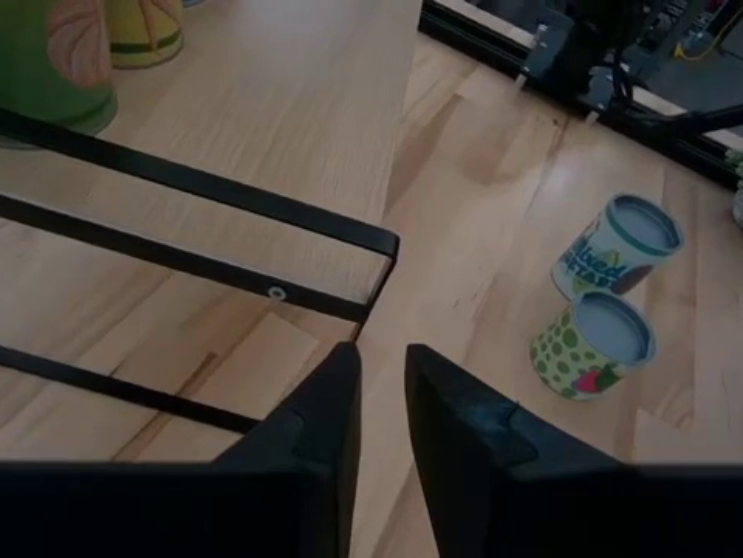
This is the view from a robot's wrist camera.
How wide should I open the fingers to get around the silvery-topped can seen at (630, 239)? No need to be exact. Tell me briefly. The real width of the silvery-topped can seen at (630, 239) is roughly 6 cm.
From the image, estimate how long the silvery-topped can seen at (630, 239) really is. No need to be exact. Tell me briefly. Lengthwise, the silvery-topped can seen at (630, 239) comes in at around 10 cm.
Compute the depth of the silvery-topped can seen at (630, 239) in camera coordinates. No need to be exact. Tell me briefly. The distance from the camera to the silvery-topped can seen at (630, 239) is 39 cm.
